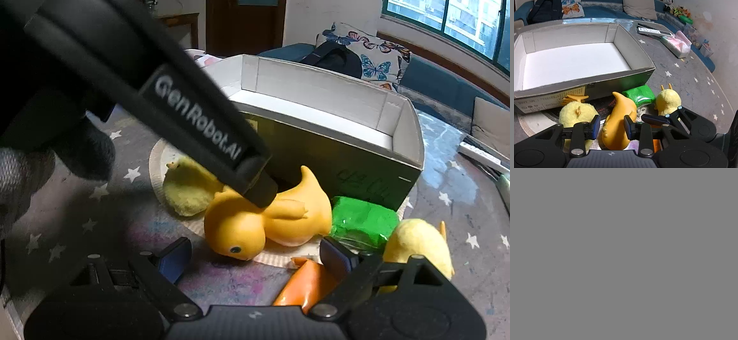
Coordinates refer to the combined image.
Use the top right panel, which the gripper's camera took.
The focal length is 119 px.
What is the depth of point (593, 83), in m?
0.173
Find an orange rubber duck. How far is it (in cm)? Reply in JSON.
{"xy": [619, 120], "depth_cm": 15.9}
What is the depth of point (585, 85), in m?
0.166
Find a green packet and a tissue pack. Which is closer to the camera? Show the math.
Green packet: at (638, 95), depth ≈ 23.3 cm
Tissue pack: at (676, 46), depth ≈ 40.4 cm
Compare the depths: 23.3 < 40.4
Closer: green packet
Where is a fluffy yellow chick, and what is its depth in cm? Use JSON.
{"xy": [576, 115], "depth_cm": 15.5}
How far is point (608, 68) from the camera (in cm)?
28.4
